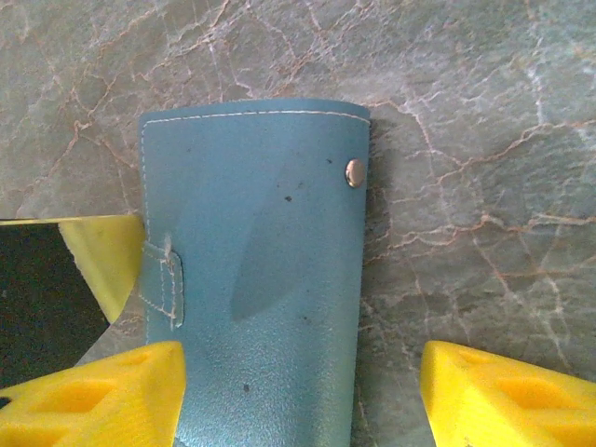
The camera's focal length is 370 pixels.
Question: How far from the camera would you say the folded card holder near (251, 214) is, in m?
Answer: Maybe 0.089 meters.

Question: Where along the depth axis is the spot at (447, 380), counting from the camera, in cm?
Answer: About 7.8 centimeters.

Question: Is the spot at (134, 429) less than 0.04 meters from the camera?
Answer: no

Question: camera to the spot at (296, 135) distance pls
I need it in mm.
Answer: It's about 83 millimeters away.

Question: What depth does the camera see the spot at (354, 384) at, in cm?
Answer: 10.5 centimeters from the camera.

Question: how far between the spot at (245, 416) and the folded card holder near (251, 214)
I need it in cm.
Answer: They're about 5.5 centimeters apart.

